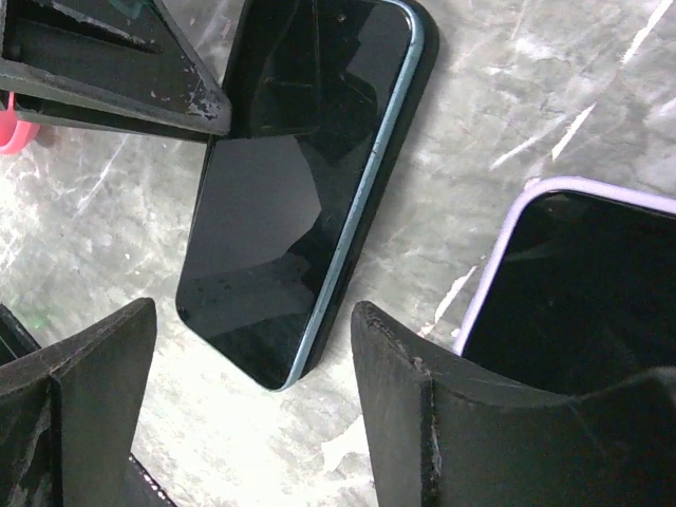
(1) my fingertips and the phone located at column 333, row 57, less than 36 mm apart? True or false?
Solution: False.
